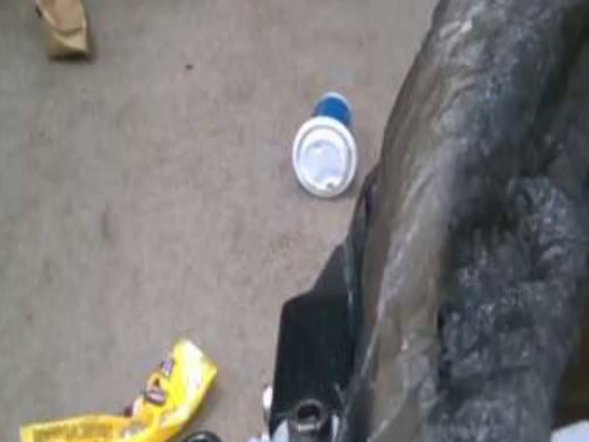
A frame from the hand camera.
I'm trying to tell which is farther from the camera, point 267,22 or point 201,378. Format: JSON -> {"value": "point 267,22"}
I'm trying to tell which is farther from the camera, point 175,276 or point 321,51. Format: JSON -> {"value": "point 321,51"}
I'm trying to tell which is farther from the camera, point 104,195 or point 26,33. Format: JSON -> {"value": "point 26,33"}
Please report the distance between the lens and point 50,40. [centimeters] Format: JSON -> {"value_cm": 103.8}
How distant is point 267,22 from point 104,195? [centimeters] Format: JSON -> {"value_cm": 42.5}
